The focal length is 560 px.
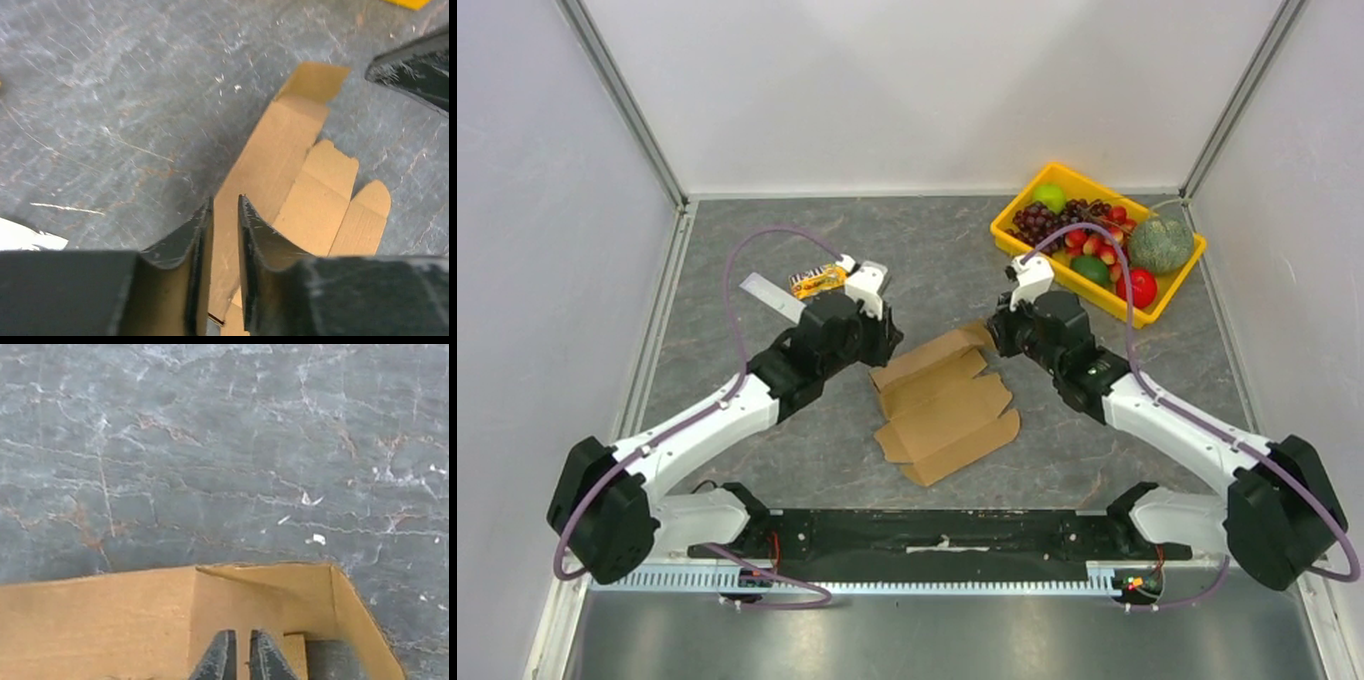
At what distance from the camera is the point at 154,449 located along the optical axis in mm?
355

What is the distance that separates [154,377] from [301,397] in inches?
3.87

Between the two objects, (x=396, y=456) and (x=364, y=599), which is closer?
(x=364, y=599)

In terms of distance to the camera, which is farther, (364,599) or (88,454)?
(88,454)

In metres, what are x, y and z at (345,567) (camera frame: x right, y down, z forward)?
(0.066, 0.031, 0.301)

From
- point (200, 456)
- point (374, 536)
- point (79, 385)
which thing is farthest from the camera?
point (79, 385)

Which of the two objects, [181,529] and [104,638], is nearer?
[104,638]

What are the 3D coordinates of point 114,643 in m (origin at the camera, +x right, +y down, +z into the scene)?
(-0.041, 0.050, 0.208)

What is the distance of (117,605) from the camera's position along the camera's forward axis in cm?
21.9

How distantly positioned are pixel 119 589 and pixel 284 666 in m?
0.124

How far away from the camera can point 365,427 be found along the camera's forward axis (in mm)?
329

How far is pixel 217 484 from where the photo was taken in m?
0.337

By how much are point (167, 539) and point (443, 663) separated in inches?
6.59

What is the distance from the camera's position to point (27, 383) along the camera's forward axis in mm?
399

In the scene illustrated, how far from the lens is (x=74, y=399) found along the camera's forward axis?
1.261ft

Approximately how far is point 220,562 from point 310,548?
0.051 metres

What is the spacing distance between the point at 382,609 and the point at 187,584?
0.121 metres

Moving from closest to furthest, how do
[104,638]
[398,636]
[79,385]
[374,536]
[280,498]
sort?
[104,638] → [398,636] → [374,536] → [280,498] → [79,385]

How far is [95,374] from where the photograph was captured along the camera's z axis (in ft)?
1.274

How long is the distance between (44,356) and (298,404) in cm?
18.4

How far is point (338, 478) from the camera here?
12.63 inches

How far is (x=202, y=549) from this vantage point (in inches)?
12.72

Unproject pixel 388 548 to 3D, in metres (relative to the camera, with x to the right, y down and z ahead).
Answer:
(0.089, 0.020, 0.299)
